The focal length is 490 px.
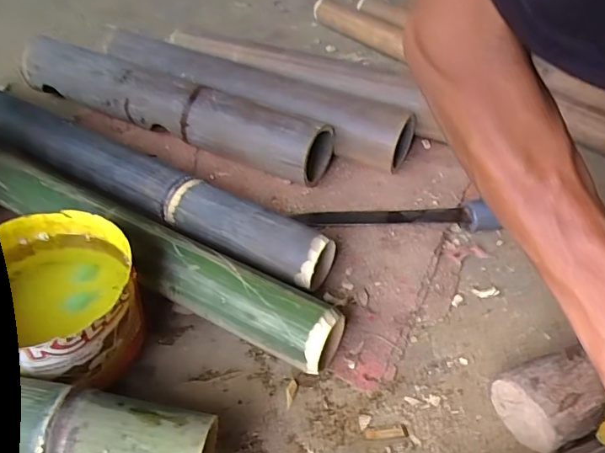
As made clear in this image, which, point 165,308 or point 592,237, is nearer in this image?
point 592,237

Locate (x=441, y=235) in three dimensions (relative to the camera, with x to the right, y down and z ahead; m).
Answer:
(0.167, 0.011, 0.586)

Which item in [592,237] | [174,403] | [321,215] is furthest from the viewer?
[321,215]

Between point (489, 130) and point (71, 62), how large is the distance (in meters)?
0.644

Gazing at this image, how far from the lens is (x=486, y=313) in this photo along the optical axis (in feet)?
1.698

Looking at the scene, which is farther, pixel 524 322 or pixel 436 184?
pixel 436 184

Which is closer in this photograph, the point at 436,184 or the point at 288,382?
the point at 288,382

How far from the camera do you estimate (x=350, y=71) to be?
703 mm

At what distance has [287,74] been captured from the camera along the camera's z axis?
69.7 cm

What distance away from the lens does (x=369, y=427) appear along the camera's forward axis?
42.7cm

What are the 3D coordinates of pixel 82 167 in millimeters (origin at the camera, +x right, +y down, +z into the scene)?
(-263, -70, 585)

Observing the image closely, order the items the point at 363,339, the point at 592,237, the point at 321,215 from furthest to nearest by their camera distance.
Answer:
the point at 321,215 → the point at 363,339 → the point at 592,237

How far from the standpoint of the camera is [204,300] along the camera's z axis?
1.494 ft

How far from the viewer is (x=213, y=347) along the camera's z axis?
1.566 feet

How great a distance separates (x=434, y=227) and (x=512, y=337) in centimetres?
15.4

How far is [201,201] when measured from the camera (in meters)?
0.530

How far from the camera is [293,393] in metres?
0.447

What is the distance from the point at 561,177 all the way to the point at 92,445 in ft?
1.125

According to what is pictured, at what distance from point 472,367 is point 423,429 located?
0.085 meters

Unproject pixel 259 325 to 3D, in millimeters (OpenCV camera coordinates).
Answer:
(-39, 88, 435)

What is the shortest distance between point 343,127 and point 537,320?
31.7 centimetres

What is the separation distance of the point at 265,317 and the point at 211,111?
312 mm

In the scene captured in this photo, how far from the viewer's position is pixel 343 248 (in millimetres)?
562
